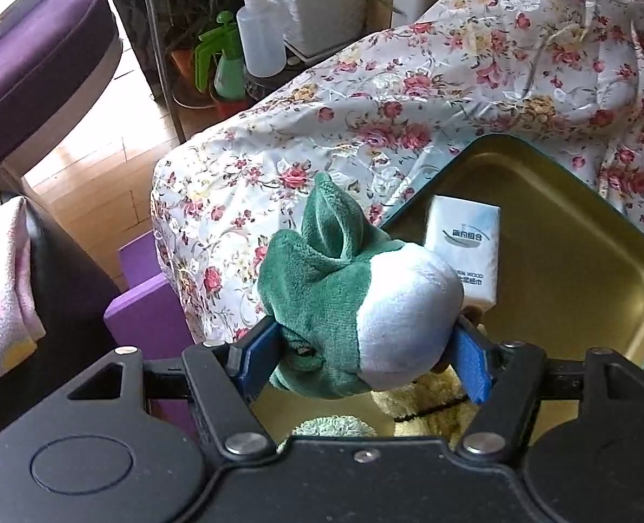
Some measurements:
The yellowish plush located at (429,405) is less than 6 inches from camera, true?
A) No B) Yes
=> A) No
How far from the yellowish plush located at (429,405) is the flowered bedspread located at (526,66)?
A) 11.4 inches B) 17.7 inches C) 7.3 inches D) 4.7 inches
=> A) 11.4 inches
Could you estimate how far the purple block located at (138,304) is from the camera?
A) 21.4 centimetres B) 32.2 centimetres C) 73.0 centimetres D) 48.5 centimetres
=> D) 48.5 centimetres
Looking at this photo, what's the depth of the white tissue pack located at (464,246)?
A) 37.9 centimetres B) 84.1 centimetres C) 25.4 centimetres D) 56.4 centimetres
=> C) 25.4 centimetres
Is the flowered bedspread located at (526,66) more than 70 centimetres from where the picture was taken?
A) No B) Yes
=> A) No
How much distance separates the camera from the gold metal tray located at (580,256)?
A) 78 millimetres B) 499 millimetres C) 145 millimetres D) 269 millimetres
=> D) 269 millimetres
